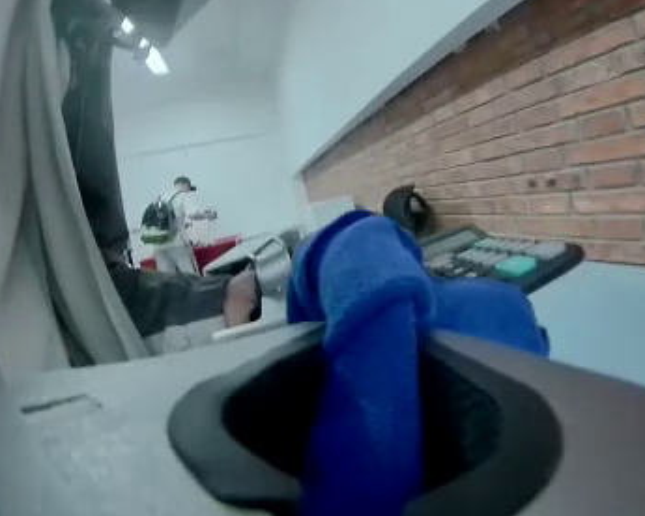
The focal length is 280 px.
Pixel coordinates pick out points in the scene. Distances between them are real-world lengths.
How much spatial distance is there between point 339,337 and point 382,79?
3.515ft

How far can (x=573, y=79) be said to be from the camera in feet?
1.281

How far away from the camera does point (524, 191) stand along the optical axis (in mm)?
644

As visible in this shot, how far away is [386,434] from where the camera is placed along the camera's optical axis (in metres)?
0.084

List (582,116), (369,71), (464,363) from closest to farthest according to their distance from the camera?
(464,363) → (582,116) → (369,71)

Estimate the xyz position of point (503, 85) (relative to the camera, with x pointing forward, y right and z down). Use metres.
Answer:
(0.571, 0.489, -0.455)

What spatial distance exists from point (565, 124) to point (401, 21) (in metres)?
0.614

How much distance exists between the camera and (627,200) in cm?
38.3

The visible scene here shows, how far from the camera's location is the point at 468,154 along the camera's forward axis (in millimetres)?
801

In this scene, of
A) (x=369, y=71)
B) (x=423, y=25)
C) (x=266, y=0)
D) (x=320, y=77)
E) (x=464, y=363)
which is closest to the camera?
(x=464, y=363)

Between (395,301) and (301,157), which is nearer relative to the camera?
(395,301)

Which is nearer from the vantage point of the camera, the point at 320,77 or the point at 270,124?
the point at 320,77

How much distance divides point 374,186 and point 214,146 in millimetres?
2575

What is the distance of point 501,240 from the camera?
764 mm

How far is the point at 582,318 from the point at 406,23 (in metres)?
0.927

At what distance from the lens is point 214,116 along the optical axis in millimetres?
3195

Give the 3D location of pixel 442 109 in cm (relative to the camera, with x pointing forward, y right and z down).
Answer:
(84.1, 41.6, -51.4)

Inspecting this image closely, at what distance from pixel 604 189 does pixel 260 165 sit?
346.4 centimetres

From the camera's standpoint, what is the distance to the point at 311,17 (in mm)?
1336

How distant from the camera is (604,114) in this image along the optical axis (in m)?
0.360

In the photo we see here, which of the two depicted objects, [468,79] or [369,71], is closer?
[468,79]

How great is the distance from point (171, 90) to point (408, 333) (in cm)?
404.0

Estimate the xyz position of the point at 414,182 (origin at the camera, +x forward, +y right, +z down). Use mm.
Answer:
(1170, 402, -326)
